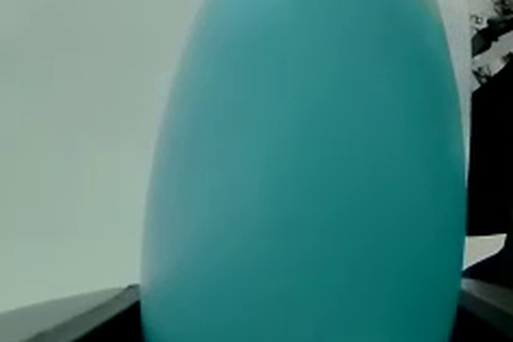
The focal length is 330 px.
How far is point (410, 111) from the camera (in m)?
0.069
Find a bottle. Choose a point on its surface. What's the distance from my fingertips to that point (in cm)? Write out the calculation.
Where the fingertips would meet: at (311, 281), depth ≈ 11.0 cm
Bottle: at (304, 230), depth ≈ 6.5 cm
Ahead = object depth - fingertip depth = 6.5 - 11.0 = -4.5 cm
Right of the fingertips ≈ -0.5 cm
Down from the fingertips ≈ -3.3 cm
Total distance = √(ahead² + right² + down²) = √((-4.5)² + (-0.5)² + (-3.3)²) = 5.6 cm
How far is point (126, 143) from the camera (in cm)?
20.5
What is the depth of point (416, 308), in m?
0.069
